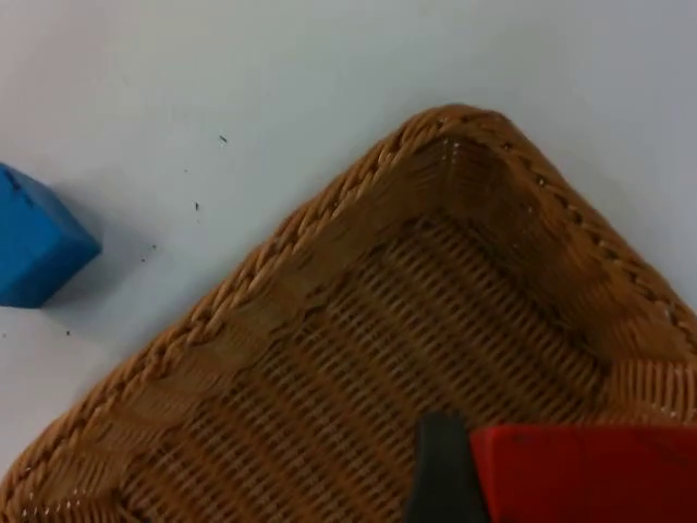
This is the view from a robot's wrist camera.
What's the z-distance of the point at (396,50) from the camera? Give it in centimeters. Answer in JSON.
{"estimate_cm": 37.6}
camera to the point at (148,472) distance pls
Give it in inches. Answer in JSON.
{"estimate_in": 13.4}
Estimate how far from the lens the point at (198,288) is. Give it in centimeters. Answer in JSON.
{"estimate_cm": 36.3}
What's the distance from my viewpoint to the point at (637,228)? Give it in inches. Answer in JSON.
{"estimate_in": 14.3}
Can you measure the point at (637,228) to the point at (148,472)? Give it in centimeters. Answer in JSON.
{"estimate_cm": 28.8}
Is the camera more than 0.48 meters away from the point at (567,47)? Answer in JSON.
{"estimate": false}
